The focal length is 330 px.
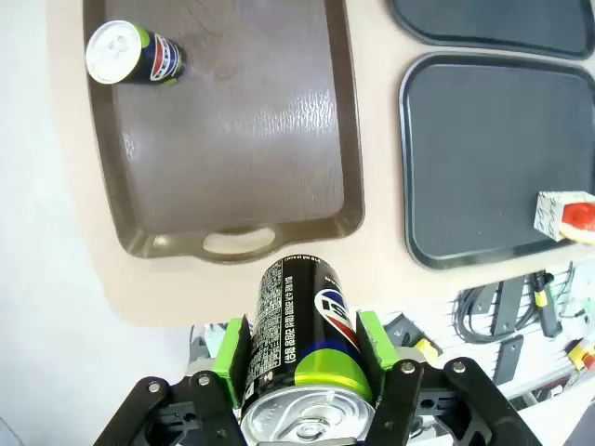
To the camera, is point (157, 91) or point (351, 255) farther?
point (351, 255)

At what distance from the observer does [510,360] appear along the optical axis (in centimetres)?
69.3

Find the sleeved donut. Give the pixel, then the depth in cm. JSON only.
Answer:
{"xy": [566, 216], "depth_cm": 34.0}

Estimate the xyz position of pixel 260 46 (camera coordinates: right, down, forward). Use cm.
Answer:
(-4.4, -20.0, 30.6)

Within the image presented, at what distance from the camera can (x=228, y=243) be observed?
15.17 inches

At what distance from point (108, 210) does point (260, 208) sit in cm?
19.6

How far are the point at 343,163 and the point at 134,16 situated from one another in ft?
0.97

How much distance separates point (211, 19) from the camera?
29.1 centimetres

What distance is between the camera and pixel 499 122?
0.34m

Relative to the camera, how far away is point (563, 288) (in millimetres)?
632

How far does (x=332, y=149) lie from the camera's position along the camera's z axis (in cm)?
35.2

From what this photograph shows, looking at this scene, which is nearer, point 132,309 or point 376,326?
point 376,326

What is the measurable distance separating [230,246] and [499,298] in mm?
560

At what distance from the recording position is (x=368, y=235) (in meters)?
0.40

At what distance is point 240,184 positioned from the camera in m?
0.36

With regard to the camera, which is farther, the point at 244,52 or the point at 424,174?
the point at 424,174

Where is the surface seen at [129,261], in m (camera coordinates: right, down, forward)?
(-0.228, 0.028, 0.399)

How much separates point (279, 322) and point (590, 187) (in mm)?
532
